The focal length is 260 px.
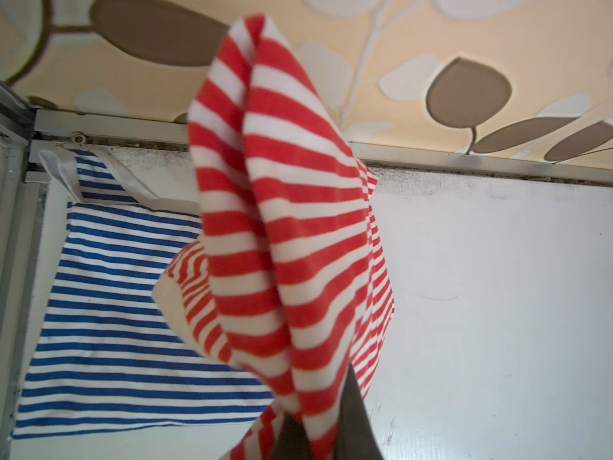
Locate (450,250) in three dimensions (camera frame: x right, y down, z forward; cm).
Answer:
(17.8, 2.3, 30.1)

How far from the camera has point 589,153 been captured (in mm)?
342

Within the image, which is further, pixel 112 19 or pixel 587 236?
pixel 587 236

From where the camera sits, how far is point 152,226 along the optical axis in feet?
0.813

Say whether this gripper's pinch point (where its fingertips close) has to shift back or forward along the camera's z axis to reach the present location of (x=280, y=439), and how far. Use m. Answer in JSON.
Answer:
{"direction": "back", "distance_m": 0.033}

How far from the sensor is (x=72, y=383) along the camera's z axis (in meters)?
0.216

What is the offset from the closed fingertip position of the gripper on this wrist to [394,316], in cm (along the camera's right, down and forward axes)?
(9.1, 4.0, 18.4)

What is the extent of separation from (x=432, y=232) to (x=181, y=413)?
30.8 centimetres

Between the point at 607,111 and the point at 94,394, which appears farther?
the point at 607,111

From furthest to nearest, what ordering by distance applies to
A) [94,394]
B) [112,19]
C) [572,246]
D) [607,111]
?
[572,246] > [607,111] > [94,394] > [112,19]

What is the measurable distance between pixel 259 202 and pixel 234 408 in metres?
0.238

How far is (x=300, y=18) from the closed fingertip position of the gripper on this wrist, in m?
0.203

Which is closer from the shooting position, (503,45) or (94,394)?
(503,45)

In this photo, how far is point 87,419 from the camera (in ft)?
0.713

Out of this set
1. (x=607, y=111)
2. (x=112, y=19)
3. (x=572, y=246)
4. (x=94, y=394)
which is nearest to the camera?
(x=112, y=19)

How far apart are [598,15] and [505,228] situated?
215mm

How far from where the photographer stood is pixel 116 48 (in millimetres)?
207

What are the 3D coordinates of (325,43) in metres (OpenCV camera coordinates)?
(0.015, -0.132, 0.192)

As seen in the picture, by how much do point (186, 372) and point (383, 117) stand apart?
30.0 centimetres

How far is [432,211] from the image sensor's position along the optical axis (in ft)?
1.001

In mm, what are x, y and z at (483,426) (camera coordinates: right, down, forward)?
(200, 208, 275)

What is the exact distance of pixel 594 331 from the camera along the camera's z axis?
316mm

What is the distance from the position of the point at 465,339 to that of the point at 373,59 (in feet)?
0.968

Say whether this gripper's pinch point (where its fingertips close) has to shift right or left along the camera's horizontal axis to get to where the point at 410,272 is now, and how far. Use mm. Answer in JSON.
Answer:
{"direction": "right", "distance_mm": 115}

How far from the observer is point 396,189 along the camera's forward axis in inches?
11.89

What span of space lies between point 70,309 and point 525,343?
1.552ft

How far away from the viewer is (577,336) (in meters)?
0.310
